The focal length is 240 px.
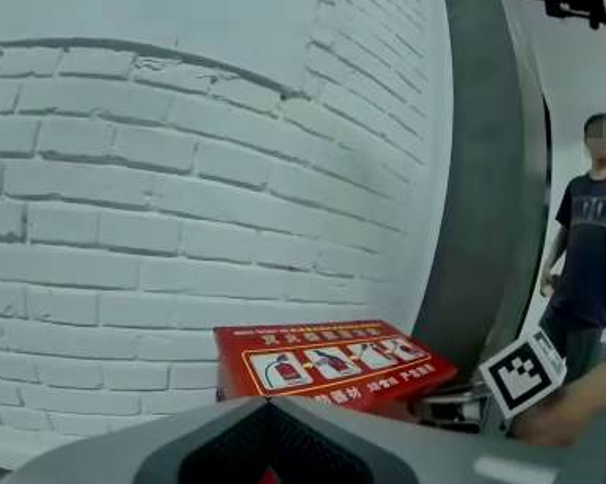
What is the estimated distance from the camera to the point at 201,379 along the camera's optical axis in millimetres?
364

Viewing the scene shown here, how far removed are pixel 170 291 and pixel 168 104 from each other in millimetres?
287

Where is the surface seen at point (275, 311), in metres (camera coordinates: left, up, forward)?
(0.049, -0.131, 0.429)

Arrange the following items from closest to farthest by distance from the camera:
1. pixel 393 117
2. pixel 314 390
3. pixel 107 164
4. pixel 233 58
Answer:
pixel 314 390 < pixel 107 164 < pixel 233 58 < pixel 393 117

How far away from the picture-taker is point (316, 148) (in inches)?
17.03

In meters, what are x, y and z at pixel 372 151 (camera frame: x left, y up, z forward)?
(-0.151, 0.193, 0.505)

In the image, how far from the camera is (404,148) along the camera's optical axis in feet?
1.825

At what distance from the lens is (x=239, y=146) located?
0.360 meters

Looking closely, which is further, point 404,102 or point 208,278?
point 404,102

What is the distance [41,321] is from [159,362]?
0.209 m

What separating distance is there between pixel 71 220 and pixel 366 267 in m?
0.559

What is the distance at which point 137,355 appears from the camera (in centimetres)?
30.0

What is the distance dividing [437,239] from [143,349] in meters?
0.706

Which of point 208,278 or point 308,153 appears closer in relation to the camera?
point 208,278

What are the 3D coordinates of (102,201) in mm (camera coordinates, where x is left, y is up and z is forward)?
(276, 66, 262)

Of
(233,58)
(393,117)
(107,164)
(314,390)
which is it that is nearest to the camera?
(314,390)

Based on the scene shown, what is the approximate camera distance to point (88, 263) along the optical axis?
0.841 feet

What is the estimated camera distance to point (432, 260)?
1.995ft

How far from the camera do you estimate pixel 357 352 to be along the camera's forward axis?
335 millimetres

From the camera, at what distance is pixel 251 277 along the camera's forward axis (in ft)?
1.299

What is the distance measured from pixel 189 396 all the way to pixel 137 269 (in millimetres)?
263

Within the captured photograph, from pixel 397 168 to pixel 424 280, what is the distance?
0.958 ft

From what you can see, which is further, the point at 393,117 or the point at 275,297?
the point at 393,117
